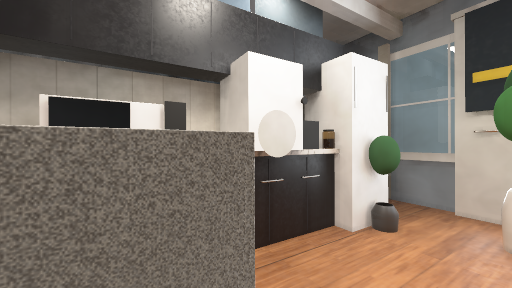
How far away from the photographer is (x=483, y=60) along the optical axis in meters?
2.651

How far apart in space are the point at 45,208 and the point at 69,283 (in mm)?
89

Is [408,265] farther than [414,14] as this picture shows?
No

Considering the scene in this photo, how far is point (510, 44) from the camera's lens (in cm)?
246.7

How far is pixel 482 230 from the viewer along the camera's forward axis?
2.421 meters

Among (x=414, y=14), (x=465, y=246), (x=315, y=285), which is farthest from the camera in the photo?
(x=414, y=14)

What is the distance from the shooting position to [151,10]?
1728 mm

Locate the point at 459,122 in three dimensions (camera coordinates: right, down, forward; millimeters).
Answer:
(2671, -282, 2898)

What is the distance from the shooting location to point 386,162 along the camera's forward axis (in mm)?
2386

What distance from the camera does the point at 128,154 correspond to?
0.276 meters

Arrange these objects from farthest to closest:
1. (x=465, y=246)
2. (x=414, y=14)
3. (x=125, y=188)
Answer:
(x=414, y=14), (x=465, y=246), (x=125, y=188)

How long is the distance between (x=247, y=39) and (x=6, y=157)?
2239 millimetres

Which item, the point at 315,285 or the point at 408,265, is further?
the point at 408,265

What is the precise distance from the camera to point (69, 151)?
9.69 inches

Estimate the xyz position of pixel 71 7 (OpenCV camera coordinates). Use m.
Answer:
(-1.231, -0.911, 1.474)

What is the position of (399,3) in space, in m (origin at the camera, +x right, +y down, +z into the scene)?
(2.094, -2.050, 3.222)

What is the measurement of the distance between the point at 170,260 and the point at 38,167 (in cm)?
18.8

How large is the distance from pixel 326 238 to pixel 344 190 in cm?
56.7

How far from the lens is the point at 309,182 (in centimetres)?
236.9

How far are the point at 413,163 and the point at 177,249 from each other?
4.109 metres

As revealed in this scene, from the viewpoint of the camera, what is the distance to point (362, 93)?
2485 mm

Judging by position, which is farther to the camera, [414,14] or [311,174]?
[414,14]

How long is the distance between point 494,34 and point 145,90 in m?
3.900
